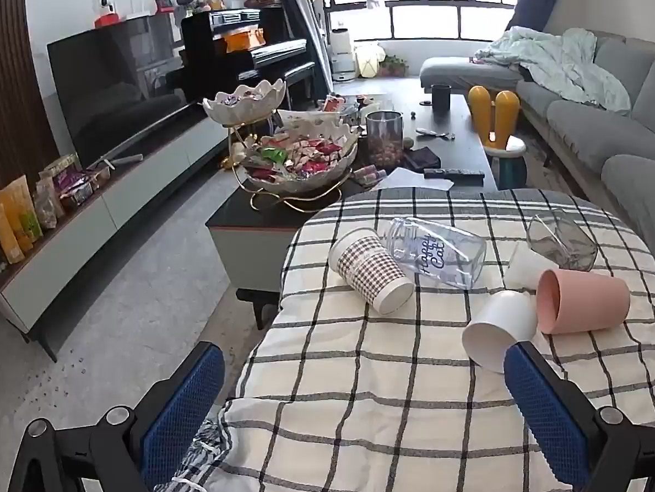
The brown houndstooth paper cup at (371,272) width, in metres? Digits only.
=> 0.058
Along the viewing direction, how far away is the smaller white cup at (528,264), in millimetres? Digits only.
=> 380
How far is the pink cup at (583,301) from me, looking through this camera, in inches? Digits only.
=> 11.8
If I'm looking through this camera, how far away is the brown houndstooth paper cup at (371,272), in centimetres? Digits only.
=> 37.4
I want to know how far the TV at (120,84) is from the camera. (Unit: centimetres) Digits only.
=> 139.2
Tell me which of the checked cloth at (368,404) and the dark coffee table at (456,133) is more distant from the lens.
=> dark coffee table
